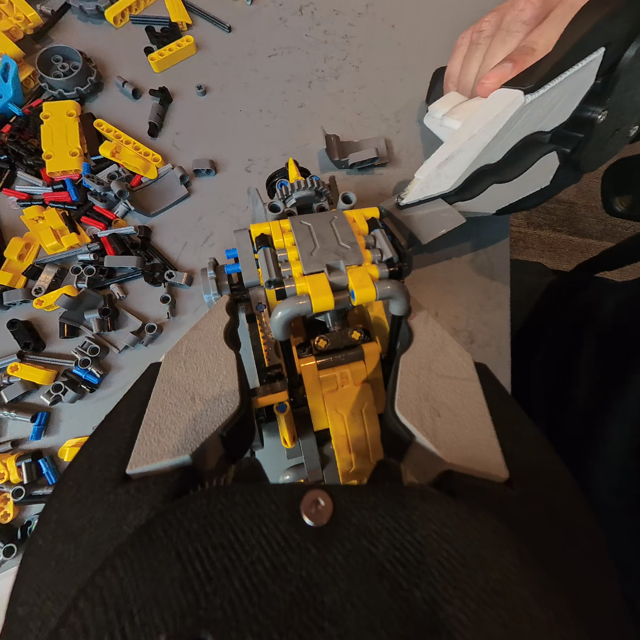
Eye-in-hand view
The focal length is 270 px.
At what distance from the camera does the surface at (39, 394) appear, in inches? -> 6 in
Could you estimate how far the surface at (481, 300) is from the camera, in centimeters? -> 20 cm
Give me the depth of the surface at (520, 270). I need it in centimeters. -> 34 cm
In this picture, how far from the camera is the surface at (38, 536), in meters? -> 0.05 m
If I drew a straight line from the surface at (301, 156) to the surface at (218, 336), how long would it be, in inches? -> 7 in
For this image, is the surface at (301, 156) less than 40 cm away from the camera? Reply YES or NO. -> YES
